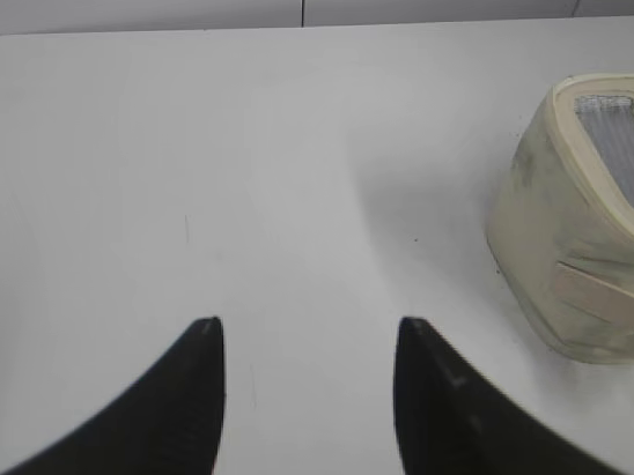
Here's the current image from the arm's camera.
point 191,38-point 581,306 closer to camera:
point 581,306
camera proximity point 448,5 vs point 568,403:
point 568,403
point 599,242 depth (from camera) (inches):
13.3
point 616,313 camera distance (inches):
14.1
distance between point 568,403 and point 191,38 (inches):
21.2
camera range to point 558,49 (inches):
26.9
